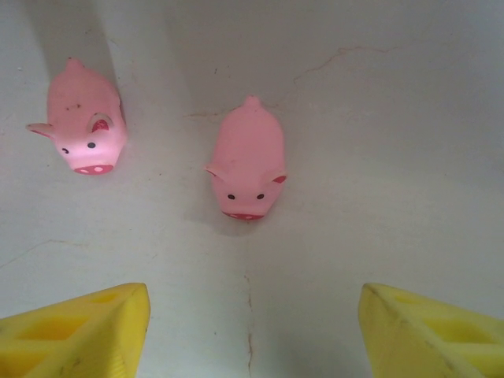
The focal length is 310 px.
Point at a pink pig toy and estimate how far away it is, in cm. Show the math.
Location: (84, 126)
Edges: (62, 155), (110, 83)
Size in the image = √((110 - 62)² + (155 - 83)²) = 87 px
Real size ≈ 3.9 cm
Depth = focal length × real size / size in the image = 310 × 3.9 / 87 = 13.9 cm
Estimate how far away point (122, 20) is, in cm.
16.7
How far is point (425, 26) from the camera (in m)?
0.155
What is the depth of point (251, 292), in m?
0.135
